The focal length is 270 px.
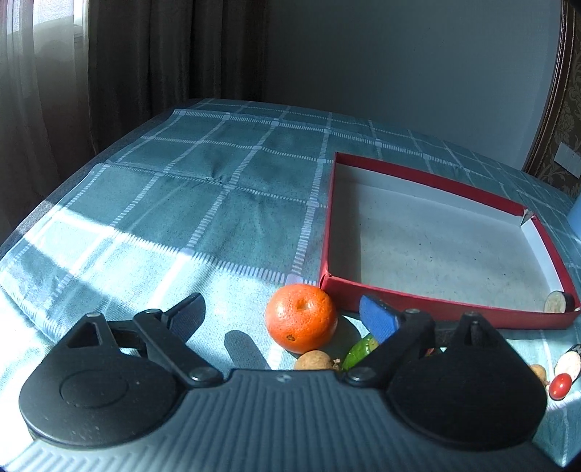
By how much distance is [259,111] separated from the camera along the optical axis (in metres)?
0.51

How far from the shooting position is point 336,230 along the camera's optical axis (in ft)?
0.82

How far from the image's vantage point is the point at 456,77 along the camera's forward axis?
2.606ft

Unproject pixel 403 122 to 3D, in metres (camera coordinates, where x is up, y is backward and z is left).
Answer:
(0.470, -1.022, -0.517)

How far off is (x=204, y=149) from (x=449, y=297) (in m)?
0.34

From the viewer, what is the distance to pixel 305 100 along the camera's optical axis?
45.26 inches

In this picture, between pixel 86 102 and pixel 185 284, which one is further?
pixel 86 102

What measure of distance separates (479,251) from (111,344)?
1.091ft

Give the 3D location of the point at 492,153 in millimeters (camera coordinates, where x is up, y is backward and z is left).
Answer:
(339, -883, -905)

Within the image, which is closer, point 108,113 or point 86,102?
point 86,102

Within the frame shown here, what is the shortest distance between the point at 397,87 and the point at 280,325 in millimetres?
1131

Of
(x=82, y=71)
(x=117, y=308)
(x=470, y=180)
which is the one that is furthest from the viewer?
(x=82, y=71)

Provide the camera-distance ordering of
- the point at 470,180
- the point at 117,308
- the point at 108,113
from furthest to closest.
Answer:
the point at 108,113 > the point at 470,180 > the point at 117,308

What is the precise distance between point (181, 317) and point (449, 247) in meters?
0.26

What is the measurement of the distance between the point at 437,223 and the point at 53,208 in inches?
17.92

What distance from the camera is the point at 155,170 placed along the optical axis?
30.6 centimetres

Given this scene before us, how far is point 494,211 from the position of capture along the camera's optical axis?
0.30m

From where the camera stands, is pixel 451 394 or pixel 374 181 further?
pixel 374 181

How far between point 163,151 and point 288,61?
3.245 feet

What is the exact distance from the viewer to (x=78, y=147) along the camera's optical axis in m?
0.54

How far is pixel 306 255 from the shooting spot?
0.745ft

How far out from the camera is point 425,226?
270mm

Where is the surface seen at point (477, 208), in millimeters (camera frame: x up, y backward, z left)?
(31, -302, -265)
